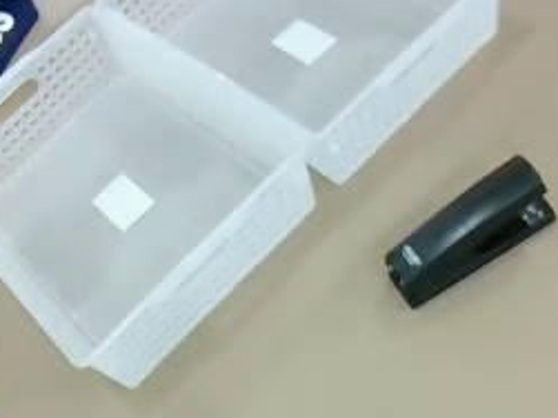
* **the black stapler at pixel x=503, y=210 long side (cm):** 11
